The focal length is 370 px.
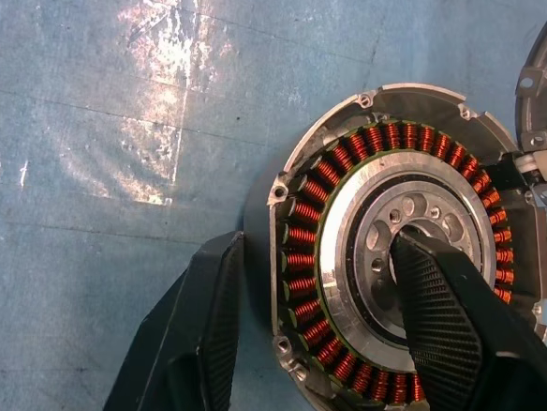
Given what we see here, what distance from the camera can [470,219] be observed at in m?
0.112

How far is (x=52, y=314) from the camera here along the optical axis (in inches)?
3.89

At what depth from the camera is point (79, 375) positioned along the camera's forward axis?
0.100m

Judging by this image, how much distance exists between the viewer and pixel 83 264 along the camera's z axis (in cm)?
10.3

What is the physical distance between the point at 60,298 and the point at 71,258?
0.011 m

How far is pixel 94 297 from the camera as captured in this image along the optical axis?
103mm

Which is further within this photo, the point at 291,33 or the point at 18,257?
the point at 291,33

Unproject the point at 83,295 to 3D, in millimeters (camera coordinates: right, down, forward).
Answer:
(-52, 25, 102)

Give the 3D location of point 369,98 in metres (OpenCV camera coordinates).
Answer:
(0.028, -0.030, 0.105)

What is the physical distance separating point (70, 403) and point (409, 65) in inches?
6.57

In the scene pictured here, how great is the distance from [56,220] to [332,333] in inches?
3.17

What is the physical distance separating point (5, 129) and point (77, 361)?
6.5 cm

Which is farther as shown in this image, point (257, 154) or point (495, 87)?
point (495, 87)

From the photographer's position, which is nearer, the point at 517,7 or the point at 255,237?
the point at 255,237

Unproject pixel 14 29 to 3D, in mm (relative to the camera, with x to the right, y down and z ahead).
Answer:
(-71, -48, 100)

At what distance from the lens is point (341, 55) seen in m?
0.140

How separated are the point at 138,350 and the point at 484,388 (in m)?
0.059

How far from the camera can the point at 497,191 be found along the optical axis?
0.122 m

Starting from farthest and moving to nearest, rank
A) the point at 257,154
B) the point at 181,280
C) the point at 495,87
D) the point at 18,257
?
1. the point at 495,87
2. the point at 257,154
3. the point at 18,257
4. the point at 181,280

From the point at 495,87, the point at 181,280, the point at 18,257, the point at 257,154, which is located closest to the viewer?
the point at 181,280

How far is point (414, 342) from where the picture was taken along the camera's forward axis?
0.087 m

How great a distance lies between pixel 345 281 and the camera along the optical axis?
98 millimetres

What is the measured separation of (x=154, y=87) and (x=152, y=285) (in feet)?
0.196
